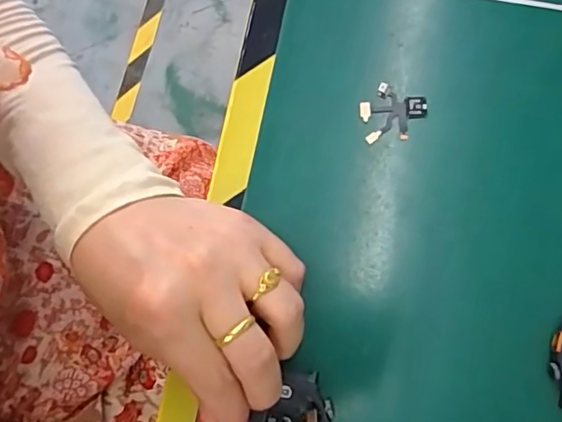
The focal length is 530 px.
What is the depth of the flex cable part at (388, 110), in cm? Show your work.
Edge pixels: (358, 112), (428, 112)
Real size ≈ 3.7 cm
Apparent size = 428 − 358 = 70 px
Distance = focal length × real size / apparent size = 530 × 3.7 / 70 = 28.0 cm
